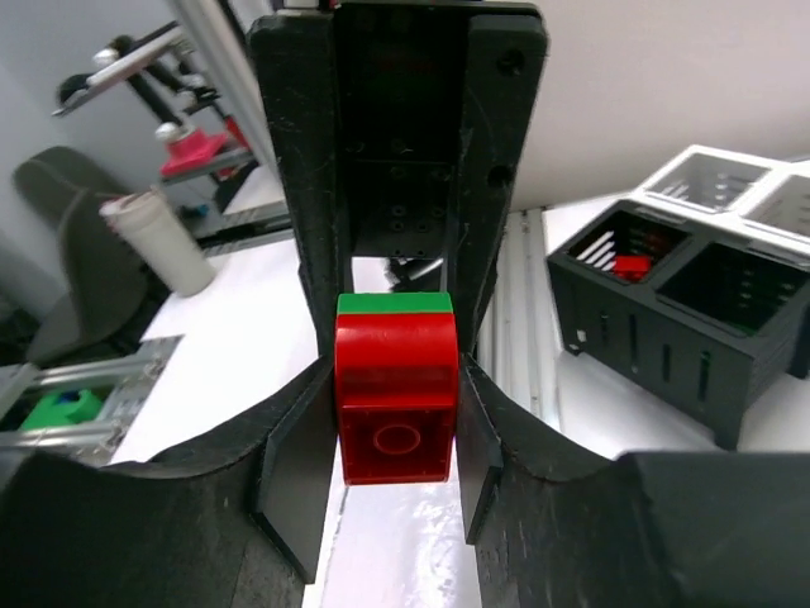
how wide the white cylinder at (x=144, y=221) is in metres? 0.08
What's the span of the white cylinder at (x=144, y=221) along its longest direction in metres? 0.19
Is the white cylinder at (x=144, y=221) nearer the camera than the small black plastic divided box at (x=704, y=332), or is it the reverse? small black plastic divided box
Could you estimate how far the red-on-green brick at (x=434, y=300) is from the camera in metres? 0.14
